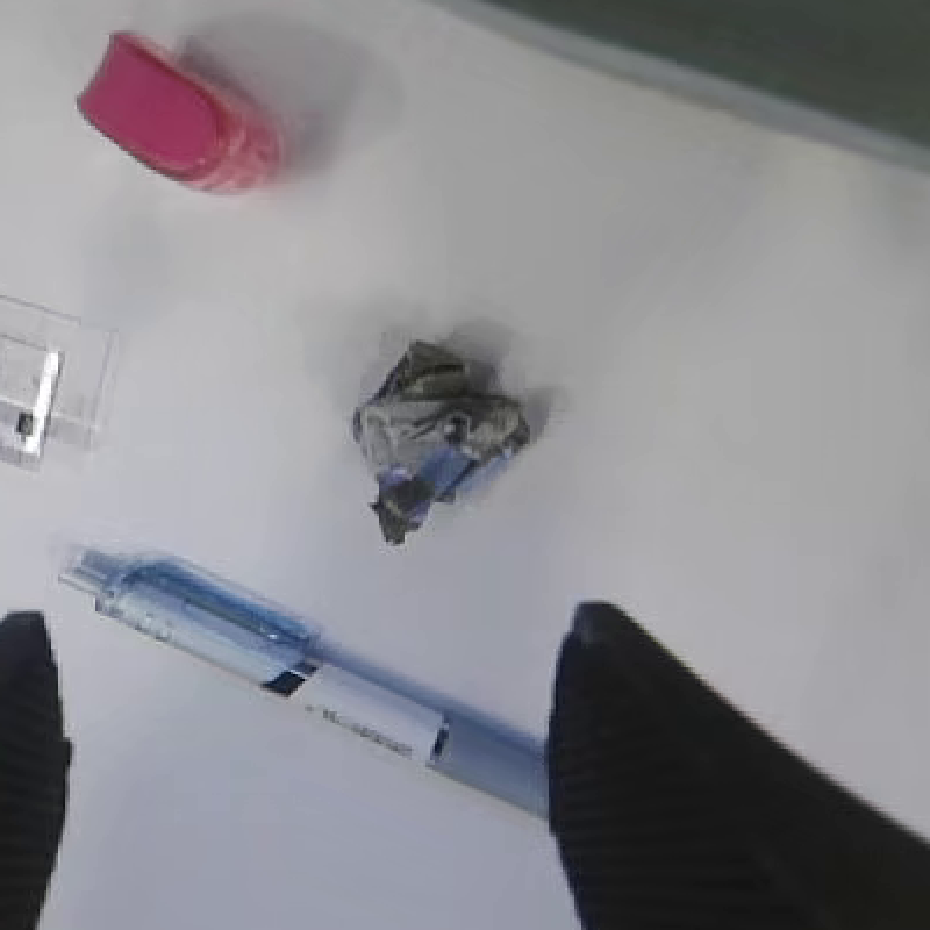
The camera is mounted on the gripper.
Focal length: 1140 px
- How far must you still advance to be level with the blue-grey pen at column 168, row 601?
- About 4.7 inches
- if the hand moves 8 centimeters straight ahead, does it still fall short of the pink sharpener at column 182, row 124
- Yep
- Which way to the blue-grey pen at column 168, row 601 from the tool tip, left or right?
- Left
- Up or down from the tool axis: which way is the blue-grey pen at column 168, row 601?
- Down
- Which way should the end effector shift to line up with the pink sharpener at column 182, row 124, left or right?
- Left
